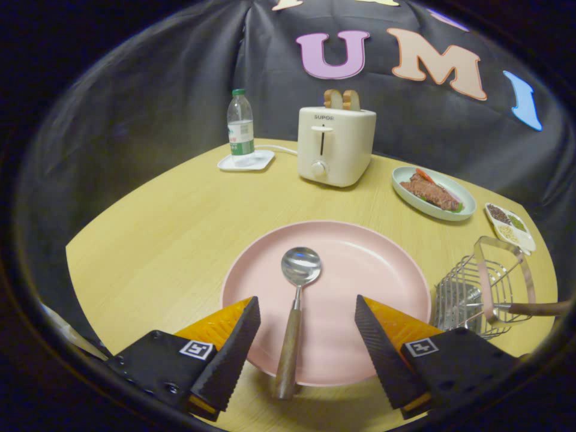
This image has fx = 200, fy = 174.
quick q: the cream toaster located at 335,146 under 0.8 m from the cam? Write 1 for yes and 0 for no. 1
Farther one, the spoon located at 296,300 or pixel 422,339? the spoon located at 296,300
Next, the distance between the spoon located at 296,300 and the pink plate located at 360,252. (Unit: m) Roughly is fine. approx. 0.11 m
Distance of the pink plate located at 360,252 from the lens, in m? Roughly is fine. approx. 0.23 m
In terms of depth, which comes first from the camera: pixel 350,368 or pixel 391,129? pixel 350,368
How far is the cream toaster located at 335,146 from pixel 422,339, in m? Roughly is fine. approx. 0.33 m
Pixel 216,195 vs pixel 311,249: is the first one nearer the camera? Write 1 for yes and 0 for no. 0
